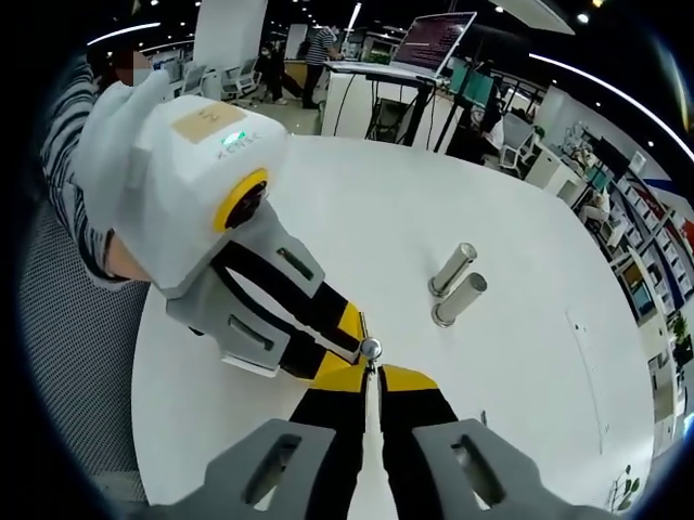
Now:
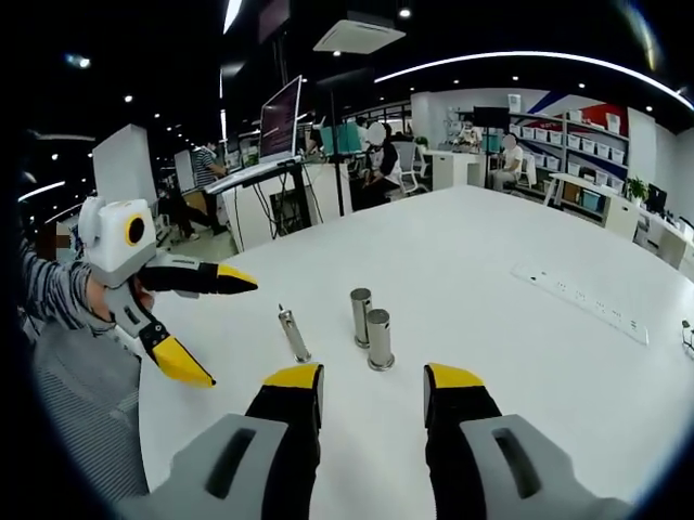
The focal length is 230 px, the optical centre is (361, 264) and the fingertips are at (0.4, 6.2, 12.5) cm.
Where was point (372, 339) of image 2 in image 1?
[453, 295]
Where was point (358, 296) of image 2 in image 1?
[466, 252]
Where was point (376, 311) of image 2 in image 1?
[479, 276]
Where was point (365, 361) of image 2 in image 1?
[431, 308]
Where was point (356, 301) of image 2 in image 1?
[459, 254]
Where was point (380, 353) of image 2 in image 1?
[449, 310]
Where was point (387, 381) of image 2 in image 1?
[440, 339]
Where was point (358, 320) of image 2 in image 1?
[447, 269]
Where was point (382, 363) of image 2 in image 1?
[443, 319]
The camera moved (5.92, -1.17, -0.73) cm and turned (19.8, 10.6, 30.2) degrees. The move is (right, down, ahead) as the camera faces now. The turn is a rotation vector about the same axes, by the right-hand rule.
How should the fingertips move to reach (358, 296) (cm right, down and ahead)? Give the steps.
In image 1: (466, 252)
Lens distortion: too large to triangulate
Depth ~ 21.0 cm
Right of the camera = (x - centre x) * depth / focal length = (358 - 361) * 21.0 / 230 = -0.3 cm
Down from the camera = (y - centre y) * depth / focal length = (296 - 264) * 21.0 / 230 = 2.9 cm
Offset = (right, down, depth) - fingertips = (-0.3, 2.9, 21.0) - (0.4, 6.2, 12.5) = (-0.7, -3.3, 8.5) cm
Would the fingertips close on that exact spot? no
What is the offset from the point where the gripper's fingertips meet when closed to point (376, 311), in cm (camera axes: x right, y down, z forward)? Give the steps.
In image 1: (479, 276)
Lens distortion: too large to triangulate
Depth ~ 18.9 cm
Right of the camera = (x - centre x) * depth / focal length = (376 - 361) * 18.9 / 230 = 1.2 cm
Down from the camera = (y - centre y) * depth / focal length = (311 - 264) * 18.9 / 230 = 3.9 cm
Offset = (right, down, depth) - fingertips = (1.2, 3.9, 18.9) - (0.4, 6.2, 12.5) = (0.8, -2.3, 6.4) cm
Would the fingertips close on that exact spot? no
